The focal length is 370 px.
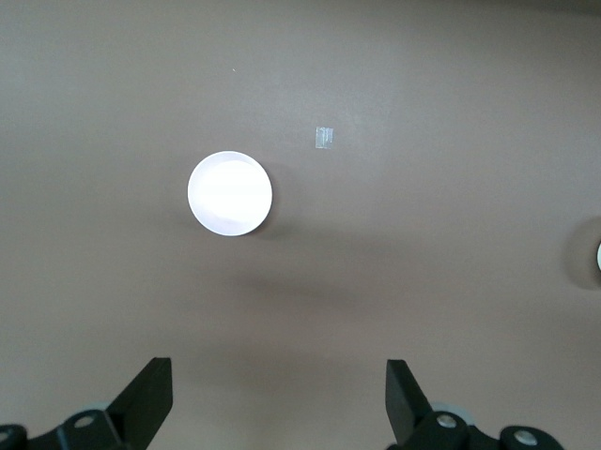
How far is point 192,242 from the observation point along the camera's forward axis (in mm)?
577

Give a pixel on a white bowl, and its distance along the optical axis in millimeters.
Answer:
(230, 193), 547 millimeters

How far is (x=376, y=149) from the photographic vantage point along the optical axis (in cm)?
53.8

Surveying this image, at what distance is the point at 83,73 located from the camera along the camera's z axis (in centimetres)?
52.4

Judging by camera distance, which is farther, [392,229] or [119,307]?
[119,307]

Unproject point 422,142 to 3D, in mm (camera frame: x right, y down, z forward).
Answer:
(175, -127, 534)

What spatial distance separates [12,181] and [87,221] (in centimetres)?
12.7

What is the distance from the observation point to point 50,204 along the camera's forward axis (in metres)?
0.566

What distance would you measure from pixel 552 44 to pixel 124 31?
1.975 ft

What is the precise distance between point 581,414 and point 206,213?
717 millimetres

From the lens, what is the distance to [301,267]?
0.581 metres

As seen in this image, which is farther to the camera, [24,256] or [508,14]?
[24,256]

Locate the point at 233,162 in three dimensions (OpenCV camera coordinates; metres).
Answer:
(-0.104, -0.099, 0.539)

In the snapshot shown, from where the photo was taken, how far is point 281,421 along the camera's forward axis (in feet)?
2.092

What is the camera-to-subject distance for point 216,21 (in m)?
0.507

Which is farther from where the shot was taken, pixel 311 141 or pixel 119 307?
pixel 119 307

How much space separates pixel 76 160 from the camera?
550 millimetres

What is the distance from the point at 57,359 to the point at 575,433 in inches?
35.71
